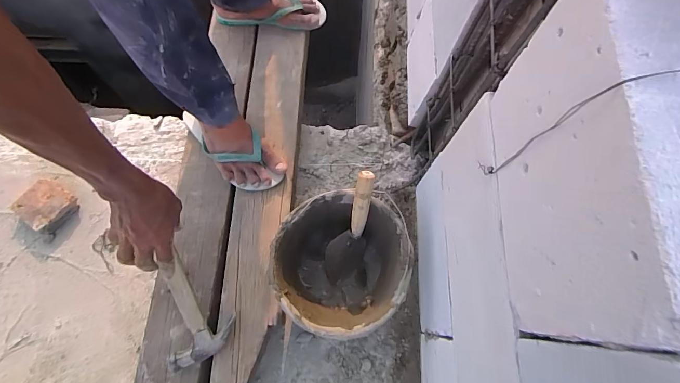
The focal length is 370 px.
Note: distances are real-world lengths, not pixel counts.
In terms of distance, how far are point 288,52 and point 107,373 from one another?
777 mm

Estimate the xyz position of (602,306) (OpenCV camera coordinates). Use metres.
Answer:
(0.179, 0.078, 0.248)

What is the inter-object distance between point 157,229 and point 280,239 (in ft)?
0.685

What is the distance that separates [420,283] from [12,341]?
0.821m

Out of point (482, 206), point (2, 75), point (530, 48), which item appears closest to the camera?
point (2, 75)

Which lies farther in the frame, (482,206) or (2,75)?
(482,206)

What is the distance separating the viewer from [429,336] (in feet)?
2.170

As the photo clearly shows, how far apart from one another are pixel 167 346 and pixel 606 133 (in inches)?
28.78

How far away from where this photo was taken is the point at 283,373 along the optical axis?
0.742 meters

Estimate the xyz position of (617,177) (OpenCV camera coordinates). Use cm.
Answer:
(18.3, -1.0, 23.9)

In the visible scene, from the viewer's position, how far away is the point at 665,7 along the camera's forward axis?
0.828 ft

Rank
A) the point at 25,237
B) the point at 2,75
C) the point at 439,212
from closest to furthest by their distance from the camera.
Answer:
the point at 2,75
the point at 439,212
the point at 25,237

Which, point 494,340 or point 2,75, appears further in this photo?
point 494,340

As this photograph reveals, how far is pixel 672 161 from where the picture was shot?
219 millimetres

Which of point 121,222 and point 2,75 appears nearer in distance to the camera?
point 2,75

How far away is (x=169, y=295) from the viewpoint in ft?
2.309

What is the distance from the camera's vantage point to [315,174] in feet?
2.877

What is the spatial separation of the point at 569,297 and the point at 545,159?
0.391 feet

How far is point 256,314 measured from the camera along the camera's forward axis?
0.703 meters

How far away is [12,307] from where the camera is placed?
0.783 metres

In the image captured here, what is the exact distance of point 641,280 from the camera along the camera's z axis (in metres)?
0.217

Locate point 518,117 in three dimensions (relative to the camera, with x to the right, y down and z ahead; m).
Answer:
(0.185, -0.077, 0.377)

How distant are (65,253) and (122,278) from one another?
5.20 inches
